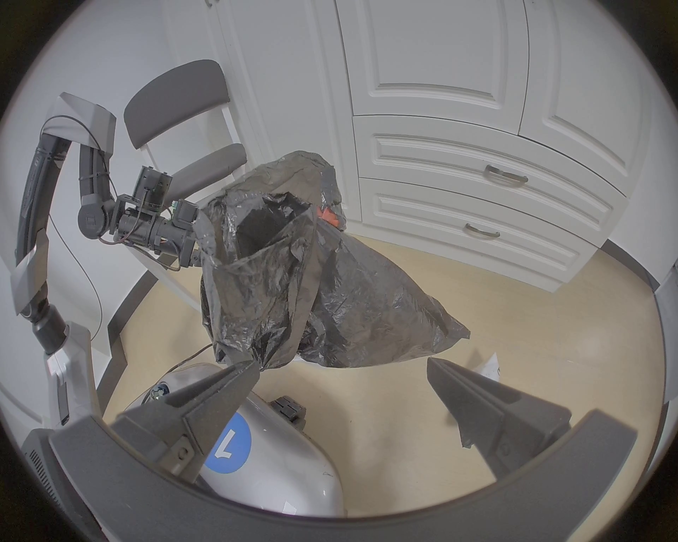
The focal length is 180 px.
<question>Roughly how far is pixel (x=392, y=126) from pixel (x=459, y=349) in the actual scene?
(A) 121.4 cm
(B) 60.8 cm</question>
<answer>B</answer>
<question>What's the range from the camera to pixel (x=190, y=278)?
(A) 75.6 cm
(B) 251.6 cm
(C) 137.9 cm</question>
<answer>A</answer>
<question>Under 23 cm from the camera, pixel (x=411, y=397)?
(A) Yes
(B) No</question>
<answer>B</answer>
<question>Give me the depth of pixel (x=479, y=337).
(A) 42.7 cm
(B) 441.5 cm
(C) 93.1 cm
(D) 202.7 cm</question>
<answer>A</answer>
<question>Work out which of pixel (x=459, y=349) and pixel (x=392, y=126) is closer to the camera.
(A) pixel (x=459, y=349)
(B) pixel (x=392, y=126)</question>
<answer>B</answer>
